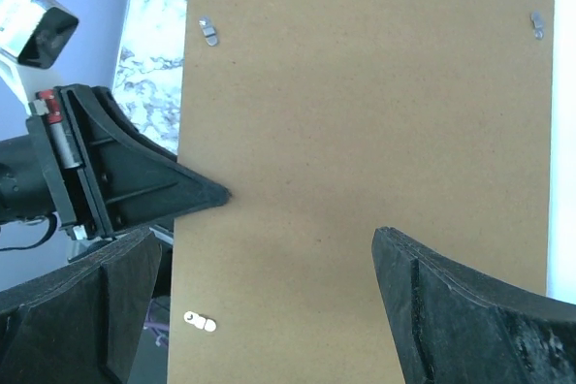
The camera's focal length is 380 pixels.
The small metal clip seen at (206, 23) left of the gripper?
Yes.
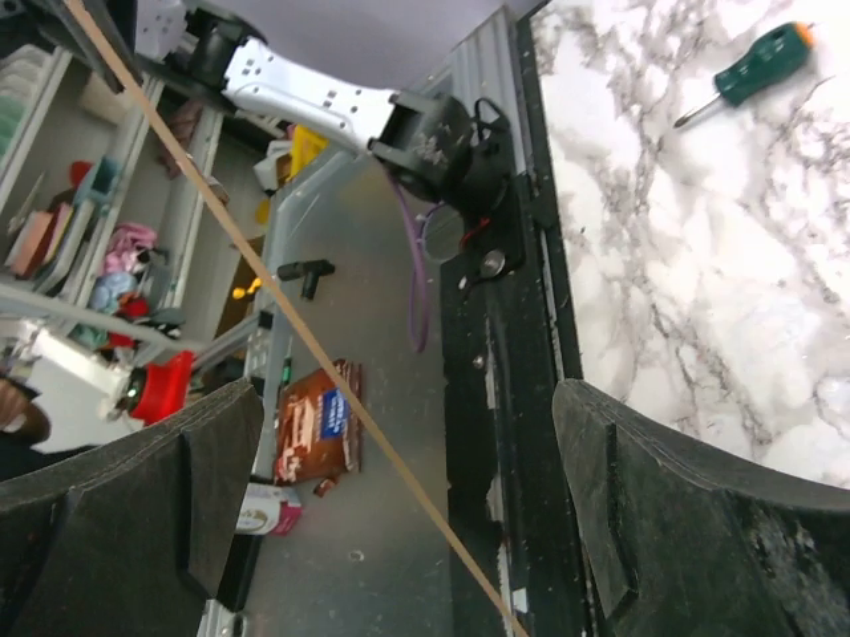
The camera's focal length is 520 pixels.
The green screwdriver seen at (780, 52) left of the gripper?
No.
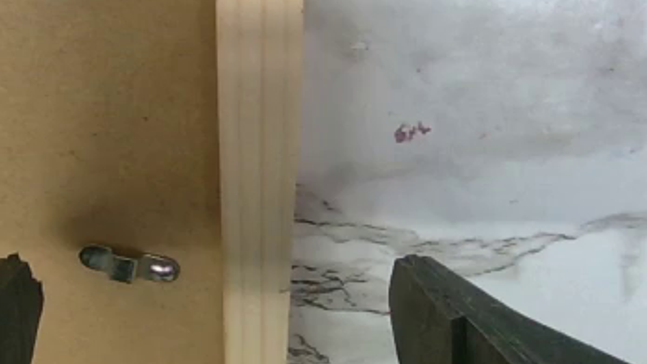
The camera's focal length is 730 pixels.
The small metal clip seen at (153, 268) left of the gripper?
Yes.
